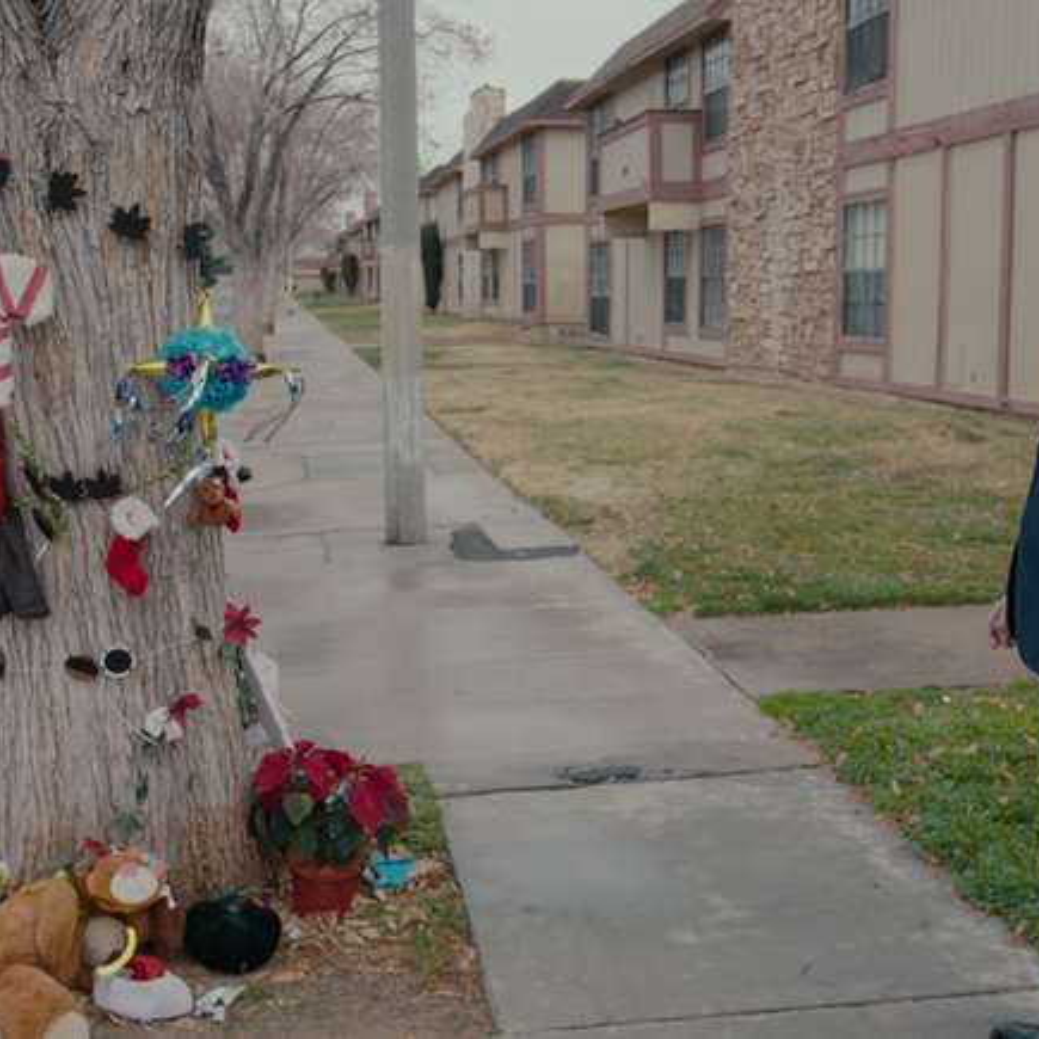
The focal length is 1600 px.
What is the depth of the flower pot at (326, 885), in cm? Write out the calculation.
Endpoints: (287, 883), (363, 883)
Actual size ≈ 21.2 cm
Apparent size = 363 - 287 = 76 px
Depth = focal length · actual size / apparent size = 1600 · 21.2 / 76 = 446.3 cm
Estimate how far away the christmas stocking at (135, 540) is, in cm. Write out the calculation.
Endpoints: (137, 496), (123, 592)
Actual size ≈ 25.2 cm
Apparent size = √((137 - 123)² + (592 - 496)²) = 97 px
Depth = focal length · actual size / apparent size = 1600 · 25.2 / 97 = 415.7 cm
